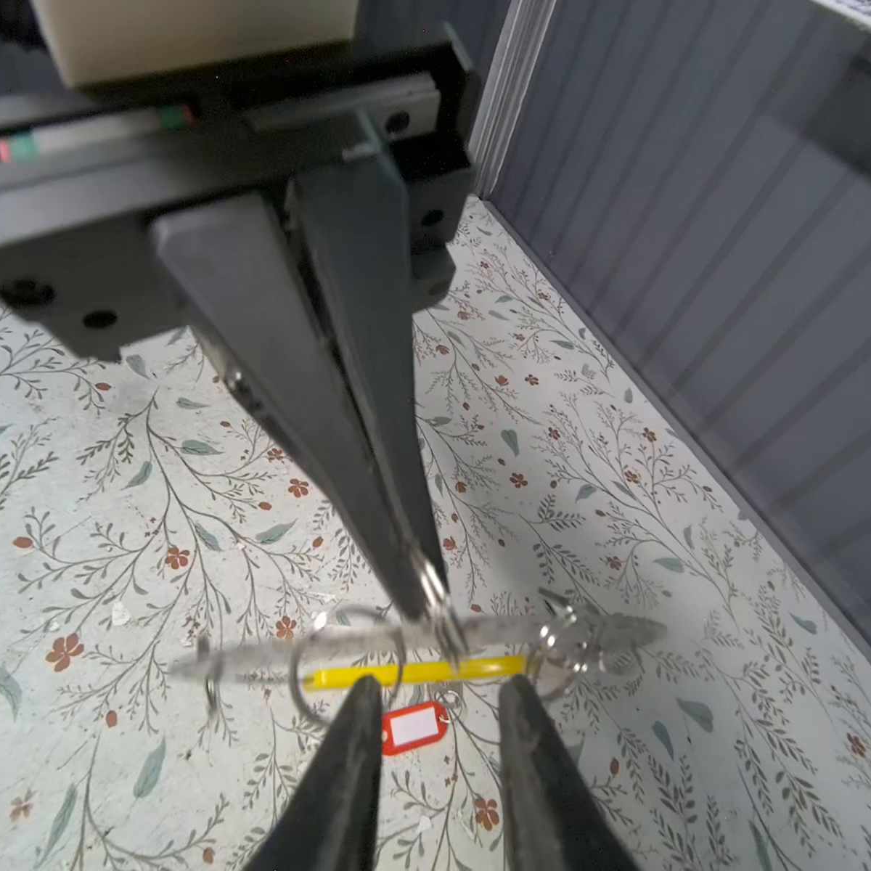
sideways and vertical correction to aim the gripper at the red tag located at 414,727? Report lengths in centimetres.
1.7 centimeters to the left, 21.3 centimeters down
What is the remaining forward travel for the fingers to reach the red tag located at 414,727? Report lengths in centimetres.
13.4 centimeters
